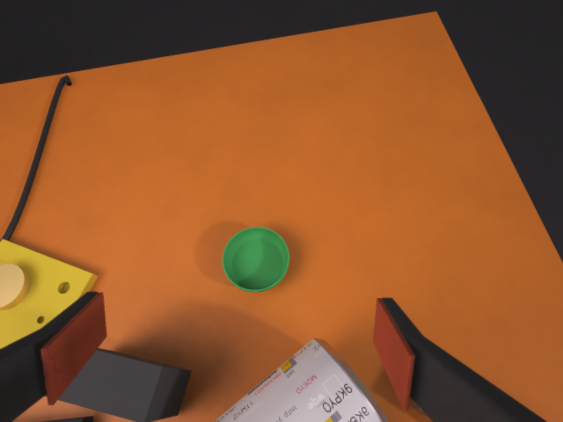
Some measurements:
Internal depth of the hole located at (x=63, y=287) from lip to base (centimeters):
0.6
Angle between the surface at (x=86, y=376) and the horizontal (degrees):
0
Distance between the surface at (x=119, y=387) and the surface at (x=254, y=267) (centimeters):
12.4
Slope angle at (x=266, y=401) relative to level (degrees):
41
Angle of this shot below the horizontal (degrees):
65
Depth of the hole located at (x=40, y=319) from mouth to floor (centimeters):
0.4
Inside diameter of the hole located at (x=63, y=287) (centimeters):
1.0
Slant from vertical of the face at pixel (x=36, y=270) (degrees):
90
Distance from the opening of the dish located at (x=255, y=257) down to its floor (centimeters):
1.2
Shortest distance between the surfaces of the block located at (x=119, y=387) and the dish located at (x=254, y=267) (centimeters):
6.5
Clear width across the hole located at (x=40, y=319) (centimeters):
0.6
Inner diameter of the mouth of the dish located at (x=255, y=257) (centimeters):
4.9
